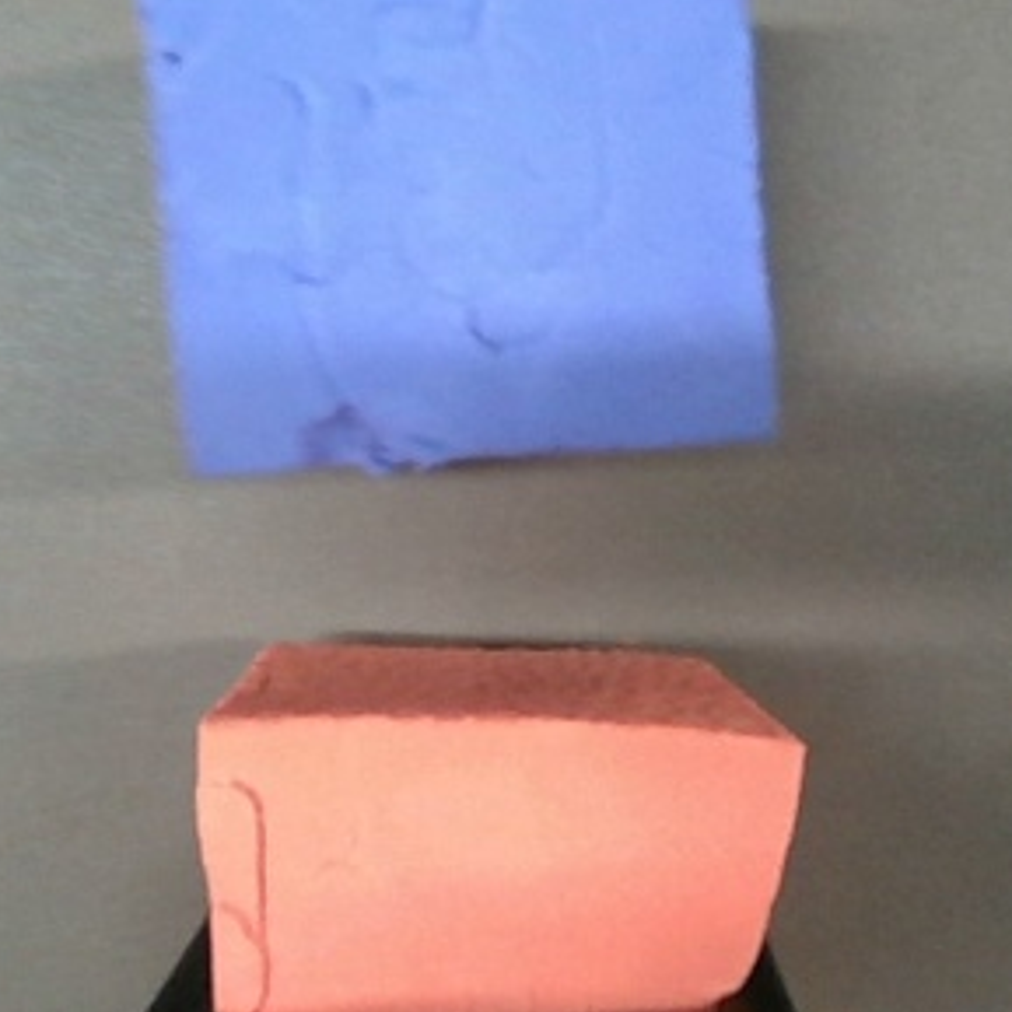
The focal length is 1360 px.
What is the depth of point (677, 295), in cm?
13.9
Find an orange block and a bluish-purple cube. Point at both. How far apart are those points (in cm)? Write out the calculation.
Orange block: pixel (495, 866), depth: about 13.3 cm
Bluish-purple cube: pixel (456, 99), depth: about 13.6 cm
Difference across the image: about 7.6 cm
Depth difference = 13.6 - 13.3 = 0.3 cm
Distance = sqrt(difference across the image^2 + depth difference^2) = sqrt(7.6^2 + 0.3^2) = 7.6 cm
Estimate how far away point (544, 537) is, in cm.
20.1
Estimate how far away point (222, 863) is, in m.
0.130
